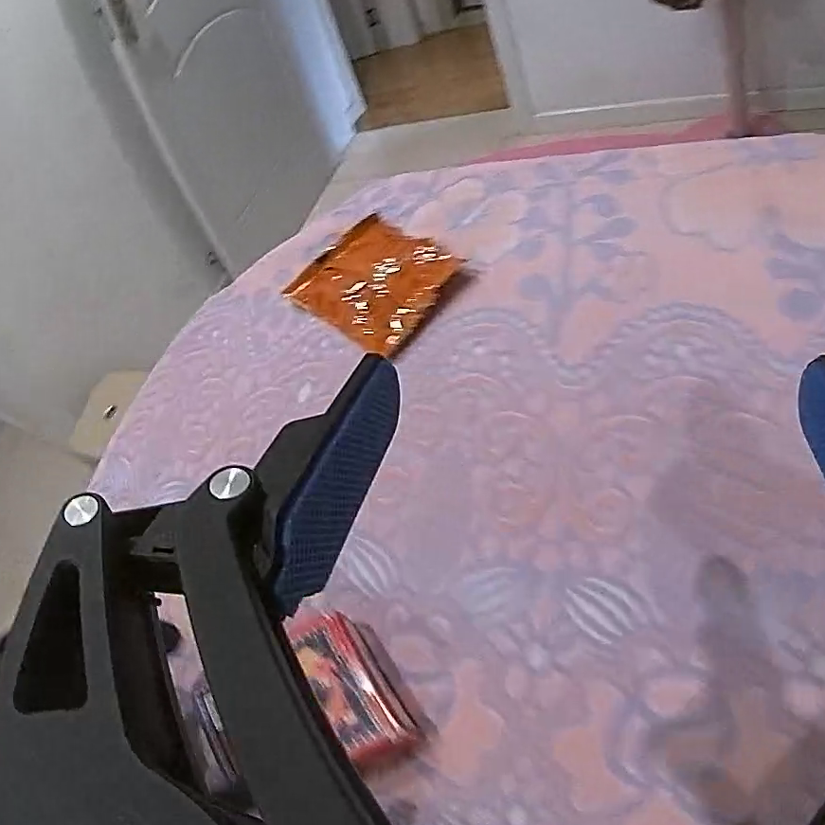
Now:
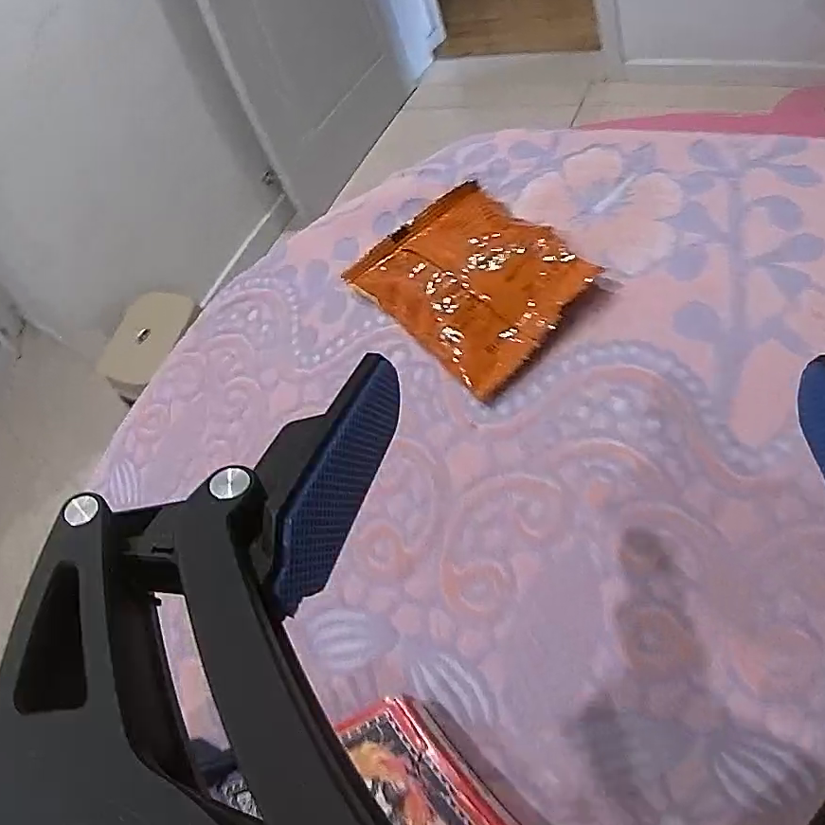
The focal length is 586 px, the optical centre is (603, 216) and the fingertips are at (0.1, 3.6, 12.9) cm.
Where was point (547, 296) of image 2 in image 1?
[428, 284]
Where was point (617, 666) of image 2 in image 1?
[485, 526]
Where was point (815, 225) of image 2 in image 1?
[628, 211]
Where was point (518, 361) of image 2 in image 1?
[409, 330]
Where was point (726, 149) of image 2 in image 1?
[564, 165]
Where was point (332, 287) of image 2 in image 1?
[275, 304]
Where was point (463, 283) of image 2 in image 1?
[371, 285]
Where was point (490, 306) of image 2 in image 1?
[389, 297]
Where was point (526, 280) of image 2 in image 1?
[413, 276]
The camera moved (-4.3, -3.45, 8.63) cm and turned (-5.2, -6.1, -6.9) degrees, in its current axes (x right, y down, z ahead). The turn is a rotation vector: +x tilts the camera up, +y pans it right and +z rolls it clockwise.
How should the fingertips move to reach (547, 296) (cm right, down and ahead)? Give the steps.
In image 1: (428, 284)
Lens distortion: small
Without the rotation = (428, 284) rotated by (5.2, 6.1, 6.9) degrees = (491, 212)
Parallax in y = 212 - 296 = -84 px
Pixels from centre = 212 - 216 = -4 px
Depth = (focal length × move down - pixels from centre × move ahead) / parallax = (586 × (-3.45) - (-4) × 8.63) / (-84) = (-2021.7 - (-34.52)) / (-84) = -1987.18 / (-84) = 23.7 cm
Right of the camera = (x - centre x) × depth / focal length = (547 - 603) × 23.7 / 586 = -2.3 cm
Down from the camera = (y - centre y) × depth / focal length = (296 - 216) × 23.7 / 586 = 3.2 cm
From the fingertips = (right, down, depth) - fingertips = (-2.3, 3.2, 23.7) - (0.1, 3.6, 12.9) = (-2.4, -0.4, 10.8) cm
If I closed now, would that point be between the fingertips? no
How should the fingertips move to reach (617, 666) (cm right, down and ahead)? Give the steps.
In image 1: (485, 526)
Lens distortion: too large to triangulate
Depth by eye ≈ 13.8 cm
Right of the camera ≈ 0.4 cm
Down from the camera ≈ 13.6 cm
From the fingertips = (right, down, depth) - fingertips = (0.4, 13.6, 13.8) - (0.1, 3.6, 12.9) = (0.3, 10.0, 0.9) cm
If I closed now, would that point be between the fingertips? no
